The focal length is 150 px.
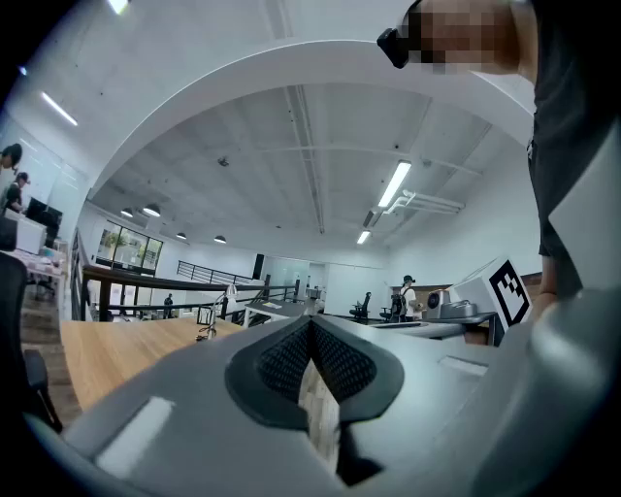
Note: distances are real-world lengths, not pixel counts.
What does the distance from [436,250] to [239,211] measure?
6.68m

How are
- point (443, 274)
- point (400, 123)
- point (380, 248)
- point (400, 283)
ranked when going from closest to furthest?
point (400, 123)
point (443, 274)
point (400, 283)
point (380, 248)

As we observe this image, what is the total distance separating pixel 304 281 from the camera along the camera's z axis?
6347 mm

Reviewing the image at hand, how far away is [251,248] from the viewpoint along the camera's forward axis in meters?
6.39

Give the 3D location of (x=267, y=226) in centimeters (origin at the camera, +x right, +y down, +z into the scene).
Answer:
(-195.2, -87.5, 656.7)

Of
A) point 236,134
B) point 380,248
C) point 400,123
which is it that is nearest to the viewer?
point 400,123

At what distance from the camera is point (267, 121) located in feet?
6.64

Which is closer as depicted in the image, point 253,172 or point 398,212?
point 398,212

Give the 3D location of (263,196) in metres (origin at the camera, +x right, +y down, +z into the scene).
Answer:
(-1.460, -1.553, 4.385)

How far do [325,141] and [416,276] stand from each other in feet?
13.85

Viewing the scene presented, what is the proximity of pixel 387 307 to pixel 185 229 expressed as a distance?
10603mm

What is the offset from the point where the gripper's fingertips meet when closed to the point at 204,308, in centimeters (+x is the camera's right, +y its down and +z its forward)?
(-85.5, 45.2, 86.6)

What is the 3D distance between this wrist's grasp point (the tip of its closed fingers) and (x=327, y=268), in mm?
6183

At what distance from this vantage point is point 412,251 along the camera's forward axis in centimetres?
408.2

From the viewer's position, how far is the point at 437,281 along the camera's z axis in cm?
281.6

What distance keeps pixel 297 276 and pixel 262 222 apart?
113.41 inches

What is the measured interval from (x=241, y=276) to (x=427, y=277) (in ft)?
22.37

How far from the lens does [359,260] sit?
19.689ft

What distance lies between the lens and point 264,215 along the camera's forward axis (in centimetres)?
564.8

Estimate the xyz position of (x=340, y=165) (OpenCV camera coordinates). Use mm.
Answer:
(613, -1616, 2703)

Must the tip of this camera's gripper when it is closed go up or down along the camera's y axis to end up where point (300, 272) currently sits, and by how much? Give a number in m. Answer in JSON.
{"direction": "down", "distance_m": 1.138}

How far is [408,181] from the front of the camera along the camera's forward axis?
2525mm

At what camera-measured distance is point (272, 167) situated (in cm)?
312.5

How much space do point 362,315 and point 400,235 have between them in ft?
10.64

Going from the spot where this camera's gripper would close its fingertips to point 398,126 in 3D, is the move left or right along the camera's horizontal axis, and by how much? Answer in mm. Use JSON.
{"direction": "right", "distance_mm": 1314}

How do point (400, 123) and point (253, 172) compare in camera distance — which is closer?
point (400, 123)

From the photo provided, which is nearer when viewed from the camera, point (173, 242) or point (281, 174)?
point (281, 174)
